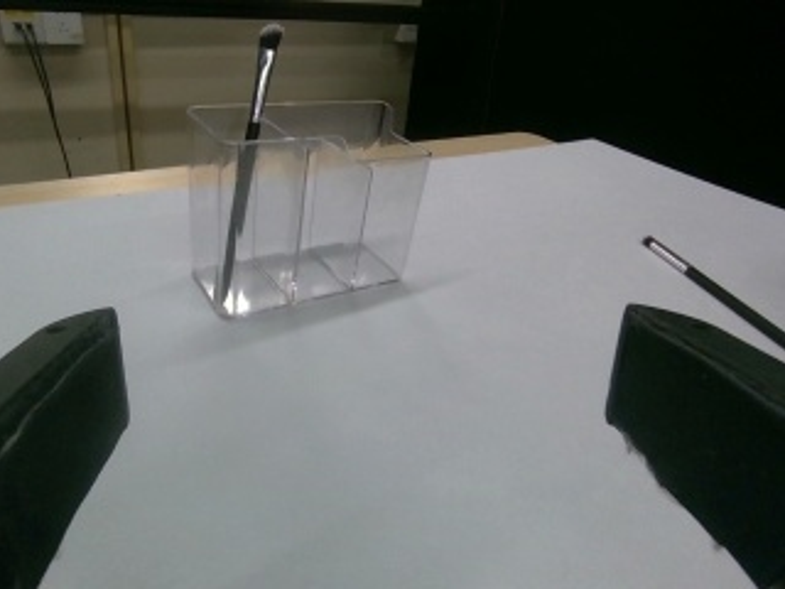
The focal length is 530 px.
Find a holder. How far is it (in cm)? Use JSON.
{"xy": [320, 185], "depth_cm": 27.3}
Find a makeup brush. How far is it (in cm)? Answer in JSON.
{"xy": [273, 30], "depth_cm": 28.7}
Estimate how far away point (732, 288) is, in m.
0.389
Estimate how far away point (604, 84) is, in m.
1.183
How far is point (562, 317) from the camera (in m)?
0.333
